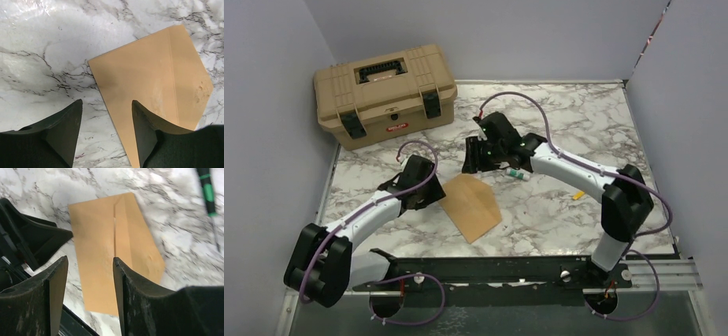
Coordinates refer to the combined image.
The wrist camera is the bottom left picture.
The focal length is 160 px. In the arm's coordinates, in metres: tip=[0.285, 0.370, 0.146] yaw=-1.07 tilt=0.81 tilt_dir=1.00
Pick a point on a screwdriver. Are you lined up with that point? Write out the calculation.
Screwdriver: at (205, 183)
Where the gripper would land if lowered straight down: (128, 239)
Offset right in the image ≈ 0.099 m
Offset up in the image ≈ 0.078 m
Image right, in the arm's axes = (cos(yaw), sin(yaw)) = (cos(-1.07), sin(-1.07)) = (0.480, -0.877)
Image up, in the arm's axes = (-sin(yaw), cos(yaw)) = (0.877, 0.480)
Move = offset right × image right + offset up × image up = 0.099 × (0.480, -0.877) + 0.078 × (0.877, 0.480) = (0.116, -0.049) m
New position = tip + move = (0.285, 0.370) + (0.116, -0.049) = (0.401, 0.321) m
Length of the move = √(0.116² + (-0.049)²) = 0.126 m
Lined up (within 0.02 m)? 0.126 ≥ 0.02, so no
